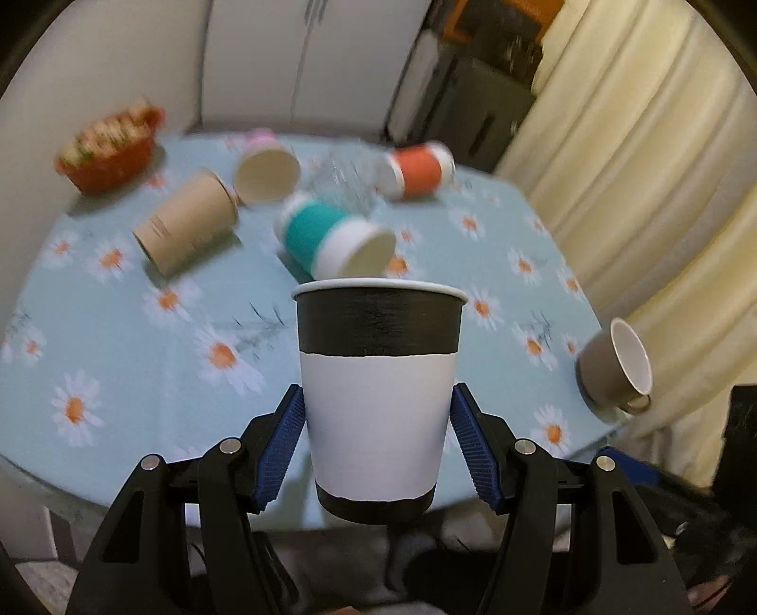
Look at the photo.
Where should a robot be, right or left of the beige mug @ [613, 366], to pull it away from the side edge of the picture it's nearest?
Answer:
left
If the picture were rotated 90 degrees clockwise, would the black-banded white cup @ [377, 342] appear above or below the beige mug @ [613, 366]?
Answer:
above
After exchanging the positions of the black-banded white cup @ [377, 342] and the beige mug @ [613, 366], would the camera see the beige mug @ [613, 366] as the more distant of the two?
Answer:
no
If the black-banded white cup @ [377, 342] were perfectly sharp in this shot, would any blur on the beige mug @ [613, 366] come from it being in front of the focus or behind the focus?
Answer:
behind the focus
